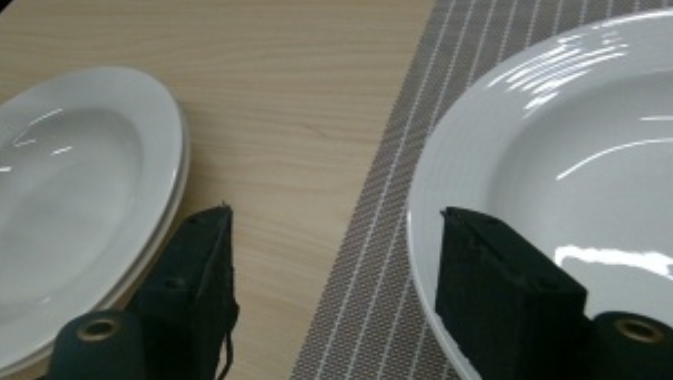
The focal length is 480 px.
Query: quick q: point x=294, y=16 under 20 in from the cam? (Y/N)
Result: Y.
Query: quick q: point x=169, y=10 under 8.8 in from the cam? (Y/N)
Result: N.
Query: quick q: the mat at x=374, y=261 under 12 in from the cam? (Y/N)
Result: Y.
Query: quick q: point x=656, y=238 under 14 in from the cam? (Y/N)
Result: Y.
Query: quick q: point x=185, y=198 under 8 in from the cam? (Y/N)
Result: N.
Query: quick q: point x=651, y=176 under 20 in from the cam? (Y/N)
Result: Y.
